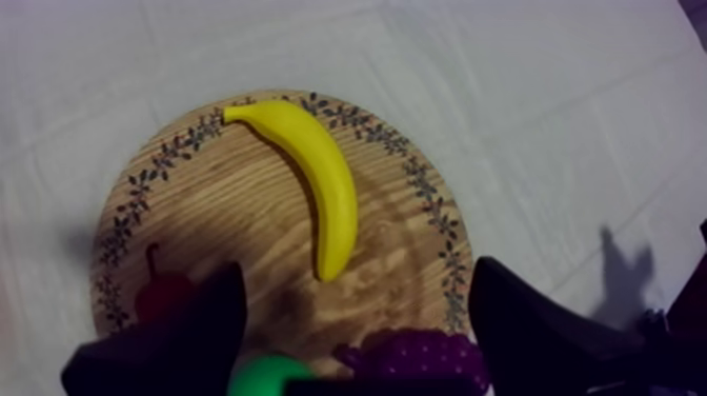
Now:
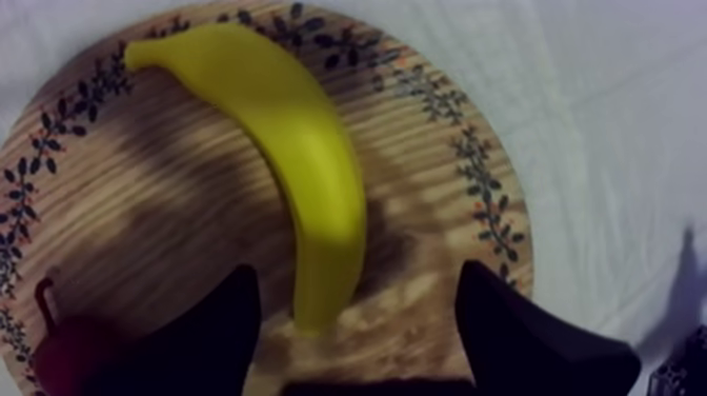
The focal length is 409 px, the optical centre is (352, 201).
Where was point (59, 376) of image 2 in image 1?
[161, 298]
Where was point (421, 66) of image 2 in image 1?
[381, 125]
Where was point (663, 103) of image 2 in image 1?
[557, 137]
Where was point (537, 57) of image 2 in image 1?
[453, 117]
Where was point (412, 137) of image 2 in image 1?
[380, 164]
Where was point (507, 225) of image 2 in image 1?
[445, 215]
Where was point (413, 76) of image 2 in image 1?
[377, 130]
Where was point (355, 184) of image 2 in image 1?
[350, 178]
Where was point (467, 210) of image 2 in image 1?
[417, 205]
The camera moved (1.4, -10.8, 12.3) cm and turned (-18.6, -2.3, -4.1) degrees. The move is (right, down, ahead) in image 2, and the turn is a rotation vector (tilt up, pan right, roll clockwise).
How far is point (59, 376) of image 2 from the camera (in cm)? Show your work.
Same point in image 1: (161, 298)
Lens distortion: too large to triangulate
Depth by eye ≈ 13.9 cm
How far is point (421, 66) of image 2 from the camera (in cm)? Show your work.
Same point in image 1: (381, 125)
Lens distortion: small
With the camera's turn undone = (381, 125) rotated by (18.6, 2.3, 4.1) degrees = (414, -24)
Parallax in y = -24 - 66 = -90 px
Pixels from centre = -24 - 201 = -225 px
Depth = (focal length × move down - pixels from centre × move ahead) / parallax = (409 × (-10.8) - (-225) × 12.3) / (-90) = (-4417.2 - (-2767.5)) / (-90) = -1649.7 / (-90) = 18.3 cm
